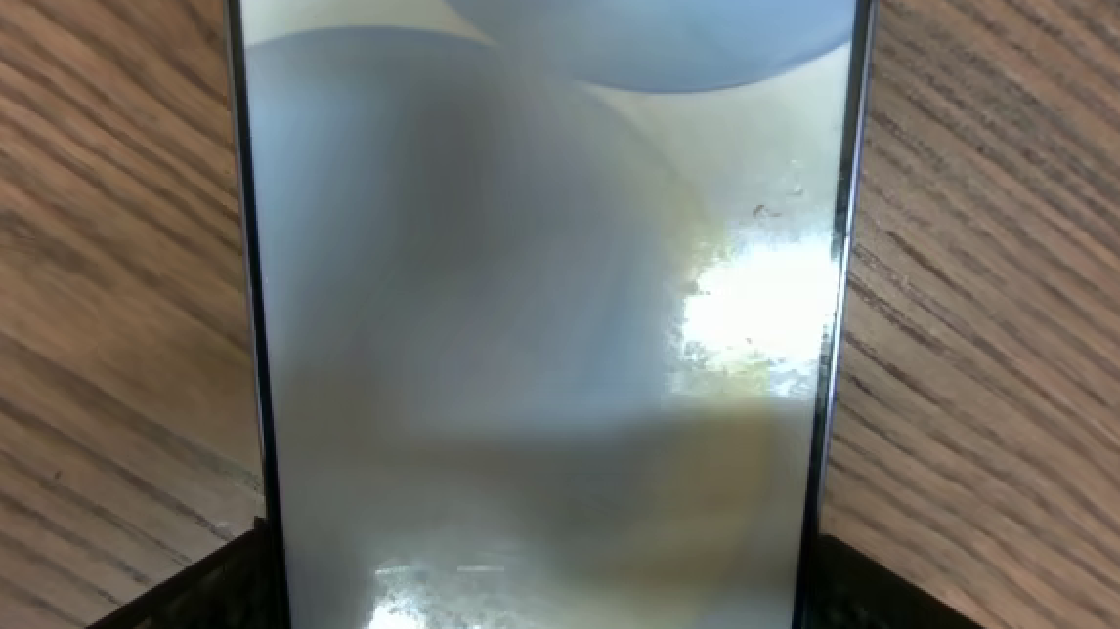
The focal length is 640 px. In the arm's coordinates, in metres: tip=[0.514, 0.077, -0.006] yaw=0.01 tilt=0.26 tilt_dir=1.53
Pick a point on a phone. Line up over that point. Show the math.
Phone: pixel (550, 159)
Going straight down, the gripper lands at: (530, 563)
Offset right in the picture ≈ 0.002 m
Offset up in the picture ≈ 0.058 m
Picture right, in the arm's axes = (cos(yaw), sin(yaw)) = (cos(0.01), sin(0.01)) = (1.000, 0.010)
Picture up, in the arm's axes = (-sin(yaw), cos(yaw)) = (-0.010, 1.000)
Move = offset right × picture right + offset up × picture up = 0.002 × (1.000, 0.010) + 0.058 × (-0.010, 1.000) = (0.001, 0.058) m
New position = tip + move = (0.514, 0.077) + (0.001, 0.058) = (0.515, 0.135) m
Length of the move = √(0.001² + 0.058²) = 0.058 m
Already lined up (within 0.02 m)? 0.058 ≥ 0.02, so no
